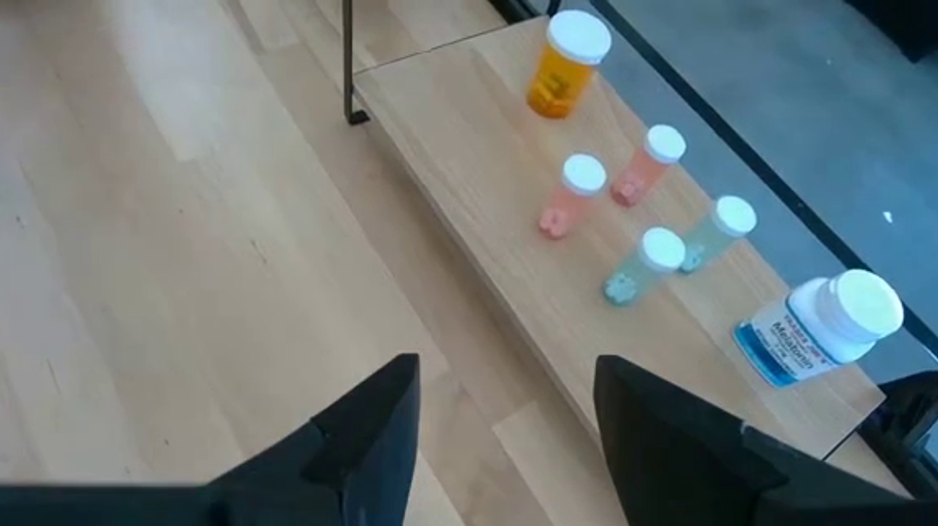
Does the white bottle seen at (x=830, y=321) sit sideways between the orange bottle seen at (x=565, y=66) and the image's left edge?
No
Sweeping the orange bottle seen at (x=565, y=66) away from the white bottle seen at (x=830, y=321) means moving it which way in the image, left or right?
Left
Pushing a blind up over this picture from the bottom, which disappears first: the orange bottle seen at (x=565, y=66) or the white bottle seen at (x=830, y=321)?
The white bottle
